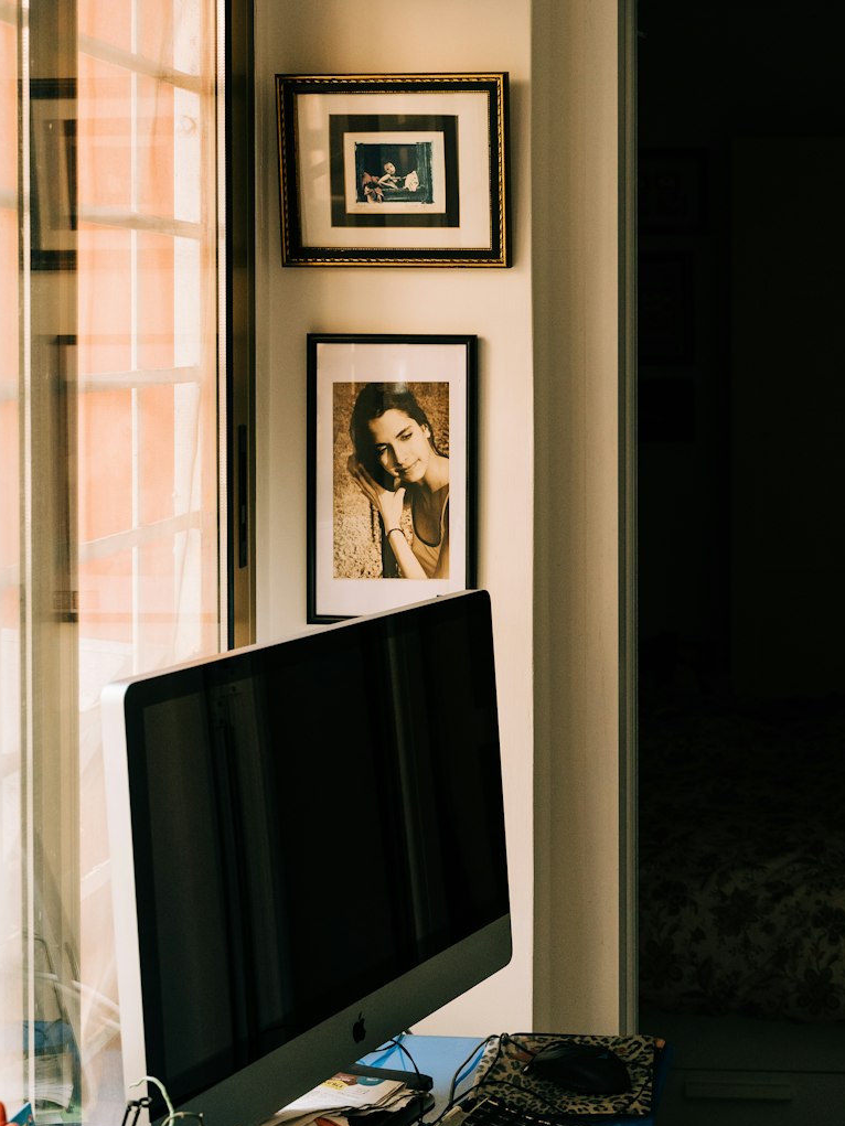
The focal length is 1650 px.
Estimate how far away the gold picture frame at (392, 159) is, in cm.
218.4
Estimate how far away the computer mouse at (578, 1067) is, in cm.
180.3
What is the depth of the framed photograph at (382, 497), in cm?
224.8
